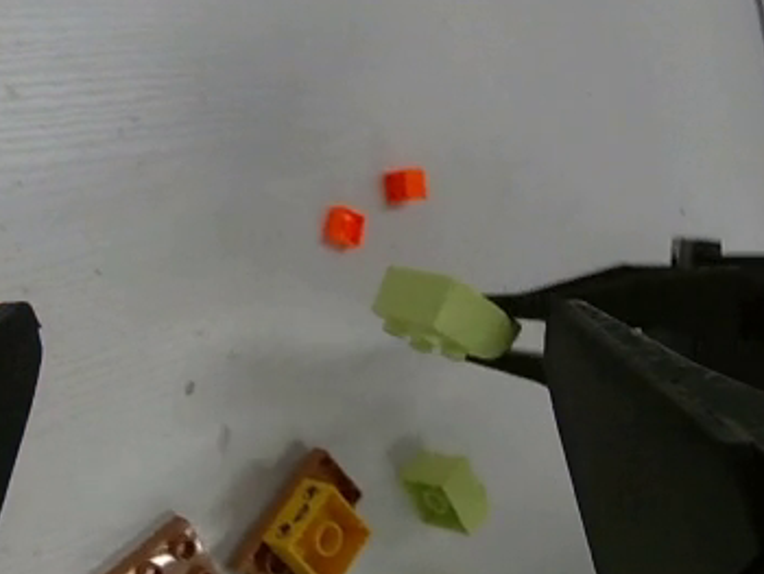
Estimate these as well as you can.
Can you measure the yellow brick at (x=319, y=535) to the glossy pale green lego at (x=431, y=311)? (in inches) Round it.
5 inches

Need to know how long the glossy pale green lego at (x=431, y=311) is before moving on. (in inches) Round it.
2 inches

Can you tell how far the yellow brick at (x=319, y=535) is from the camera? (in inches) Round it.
14 inches

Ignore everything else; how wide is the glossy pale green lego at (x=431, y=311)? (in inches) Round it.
1 inch

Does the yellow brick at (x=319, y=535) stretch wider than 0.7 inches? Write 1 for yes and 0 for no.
1

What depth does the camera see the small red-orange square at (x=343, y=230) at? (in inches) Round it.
16 inches

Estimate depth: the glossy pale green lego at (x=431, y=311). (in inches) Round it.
12 inches

